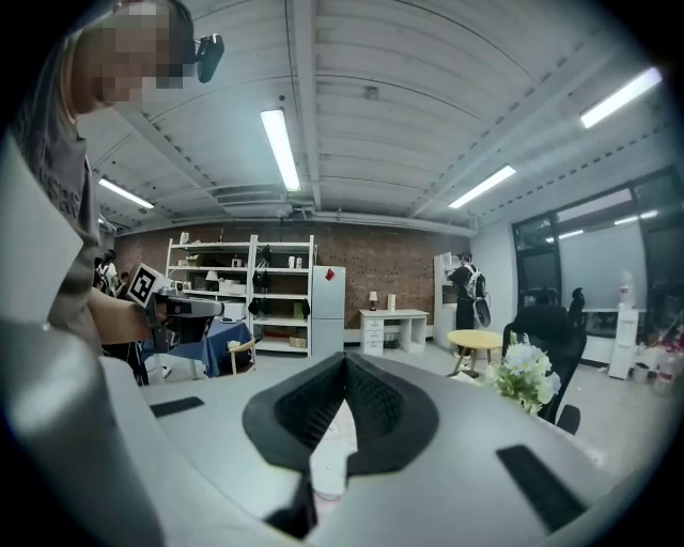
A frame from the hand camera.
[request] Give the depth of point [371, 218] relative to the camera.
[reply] I'd say 296.2 cm.
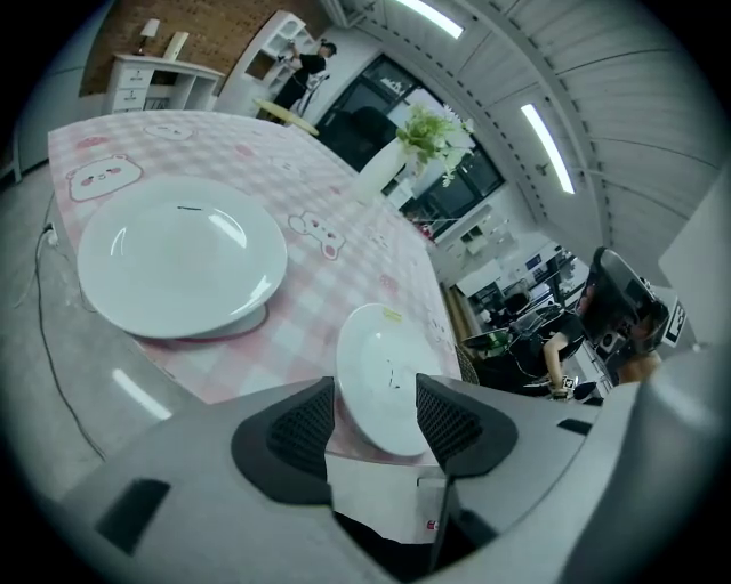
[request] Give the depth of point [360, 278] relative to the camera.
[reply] I'd say 23.2 cm.
